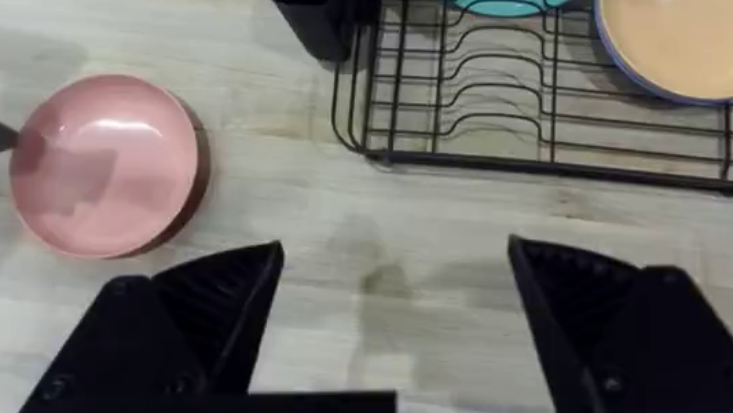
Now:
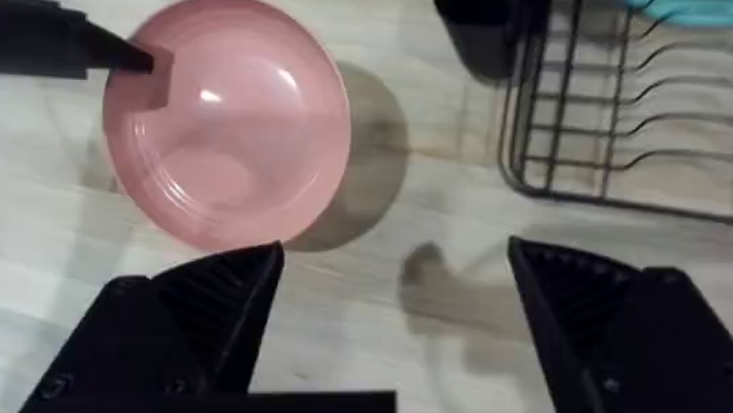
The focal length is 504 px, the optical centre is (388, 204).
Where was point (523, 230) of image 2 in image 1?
[370, 194]
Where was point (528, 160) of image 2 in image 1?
[371, 133]
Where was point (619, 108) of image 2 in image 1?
[442, 85]
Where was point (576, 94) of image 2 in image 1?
[408, 76]
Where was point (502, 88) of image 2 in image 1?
[344, 72]
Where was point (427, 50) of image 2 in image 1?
[277, 42]
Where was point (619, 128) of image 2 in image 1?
[443, 101]
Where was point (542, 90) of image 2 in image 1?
[380, 73]
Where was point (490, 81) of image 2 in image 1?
[332, 65]
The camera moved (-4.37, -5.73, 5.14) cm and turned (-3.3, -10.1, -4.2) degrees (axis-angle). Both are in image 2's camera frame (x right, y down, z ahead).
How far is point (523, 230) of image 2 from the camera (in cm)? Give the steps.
In image 1: (370, 194)
Lens distortion: small
Corrected for the turn = (370, 194) rotated by (3.3, 10.1, 4.2) degrees = (461, 167)
Shift in y = 167 - 230 = -63 px
Pixels from centre = 167 - 204 = -37 px
Depth = (focal length * move down - pixels from centre * move ahead) / shift = (504 * (-5.73) - (-37) * 5.14) / (-63) = (-2887.92 - (-190.18)) / (-63) = -2697.74 / (-63) = 42.8 cm
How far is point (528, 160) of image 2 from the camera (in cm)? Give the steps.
In image 1: (371, 133)
Lens distortion: small
Corrected for the turn = (371, 133) rotated by (3.3, 10.1, 4.2) degrees = (467, 104)
Shift in x = 467 - 528 = -61 px
Pixels from centre = 467 - 388 = 79 px
Depth = (focal length * move right - pixels from centre * move ahead) / shift = (504 * (-4.37) - 79 * 5.14) / (-61) = (-2202.48 - 406.06) / (-61) = -2608.54 / (-61) = 42.8 cm
